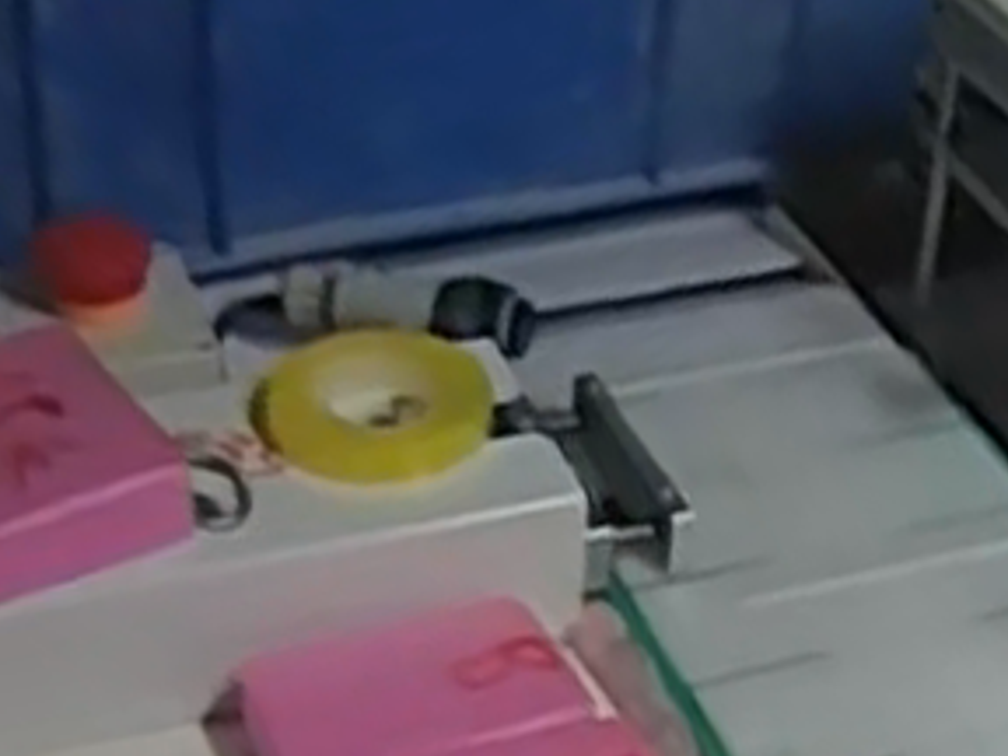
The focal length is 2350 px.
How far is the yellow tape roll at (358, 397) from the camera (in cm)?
55.5
